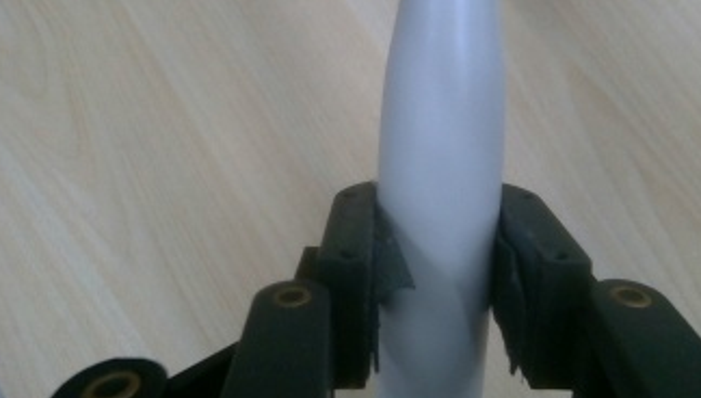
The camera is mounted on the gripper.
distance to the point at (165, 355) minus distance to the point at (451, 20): 4.5 inches
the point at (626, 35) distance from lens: 7.7 inches
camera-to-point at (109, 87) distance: 8.1 inches
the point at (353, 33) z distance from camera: 8.0 inches
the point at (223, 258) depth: 7.6 inches
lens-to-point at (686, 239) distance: 7.2 inches
